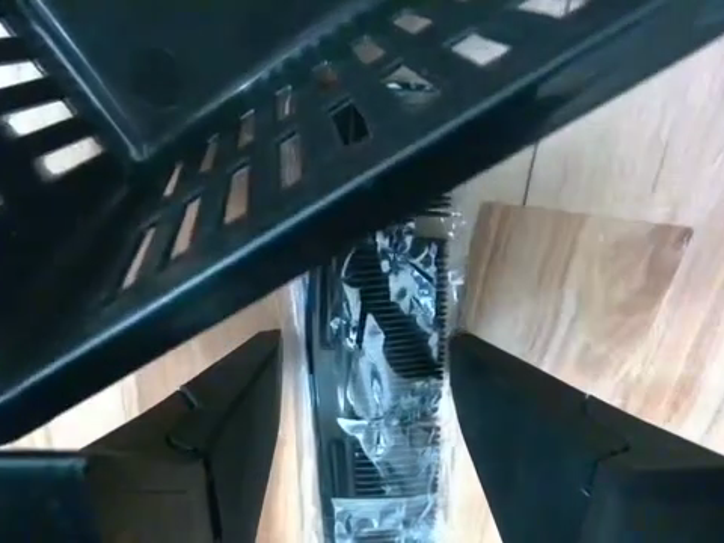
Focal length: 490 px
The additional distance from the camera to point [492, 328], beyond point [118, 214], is 1.1 in.
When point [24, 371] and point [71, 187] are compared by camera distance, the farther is point [71, 187].
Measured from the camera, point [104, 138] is 3.2 in away.
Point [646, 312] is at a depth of 4.2 in.
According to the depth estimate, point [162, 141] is 3.3 in from the camera.
